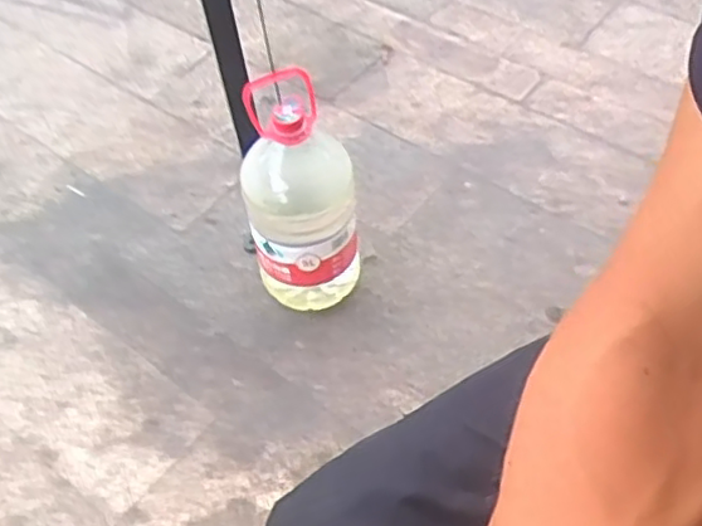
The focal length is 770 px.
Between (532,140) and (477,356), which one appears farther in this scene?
(532,140)

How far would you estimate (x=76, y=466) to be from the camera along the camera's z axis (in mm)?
1012

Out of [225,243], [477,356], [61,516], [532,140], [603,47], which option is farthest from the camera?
[603,47]

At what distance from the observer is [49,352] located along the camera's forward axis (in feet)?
3.645

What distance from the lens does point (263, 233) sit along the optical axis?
1.000 meters

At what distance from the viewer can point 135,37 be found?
4.658 ft

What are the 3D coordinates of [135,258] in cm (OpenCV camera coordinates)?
(-33.2, -0.7, 118.9)

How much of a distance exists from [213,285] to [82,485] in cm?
34.4

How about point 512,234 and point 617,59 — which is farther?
point 617,59

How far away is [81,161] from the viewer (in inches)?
51.00

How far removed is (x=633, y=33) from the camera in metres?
1.510

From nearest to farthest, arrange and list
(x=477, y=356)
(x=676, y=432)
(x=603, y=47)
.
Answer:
1. (x=676, y=432)
2. (x=477, y=356)
3. (x=603, y=47)

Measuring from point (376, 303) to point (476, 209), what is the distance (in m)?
0.251

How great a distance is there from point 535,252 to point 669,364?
967 millimetres

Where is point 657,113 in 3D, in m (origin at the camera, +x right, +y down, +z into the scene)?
(0.549, -0.267, 1.390)

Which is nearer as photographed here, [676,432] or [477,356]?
[676,432]

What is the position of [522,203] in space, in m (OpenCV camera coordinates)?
(0.286, -0.099, 1.288)

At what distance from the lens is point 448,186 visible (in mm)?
1288

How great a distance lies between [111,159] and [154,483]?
0.569m

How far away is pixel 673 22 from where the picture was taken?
1493 millimetres

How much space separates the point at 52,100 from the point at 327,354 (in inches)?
26.56

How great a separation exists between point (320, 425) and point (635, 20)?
1052 millimetres

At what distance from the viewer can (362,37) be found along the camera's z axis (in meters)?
1.542
